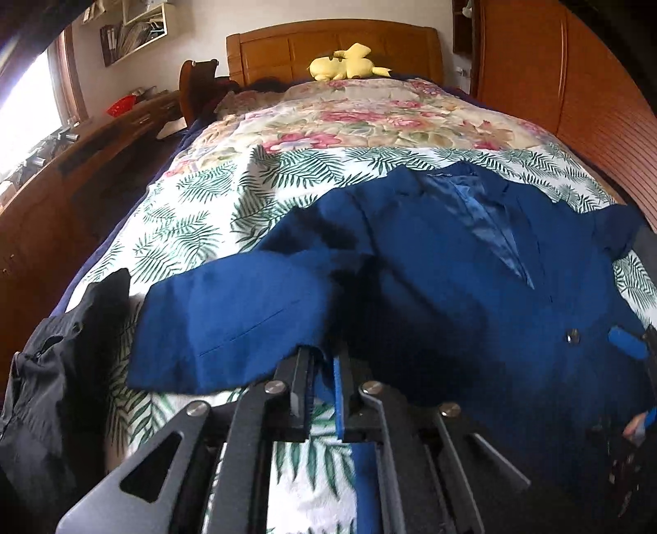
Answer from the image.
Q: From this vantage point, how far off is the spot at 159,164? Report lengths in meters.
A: I'd say 0.805 m.
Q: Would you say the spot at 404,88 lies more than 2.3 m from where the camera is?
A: nope
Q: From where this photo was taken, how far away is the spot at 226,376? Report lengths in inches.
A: Approximately 6.5 in.
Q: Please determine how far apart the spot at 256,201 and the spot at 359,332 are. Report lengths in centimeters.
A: Straight line: 26.3 cm.
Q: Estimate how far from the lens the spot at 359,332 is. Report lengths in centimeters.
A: Depth: 19.2 cm.
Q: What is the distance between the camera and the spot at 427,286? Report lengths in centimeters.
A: The depth is 22.7 cm.
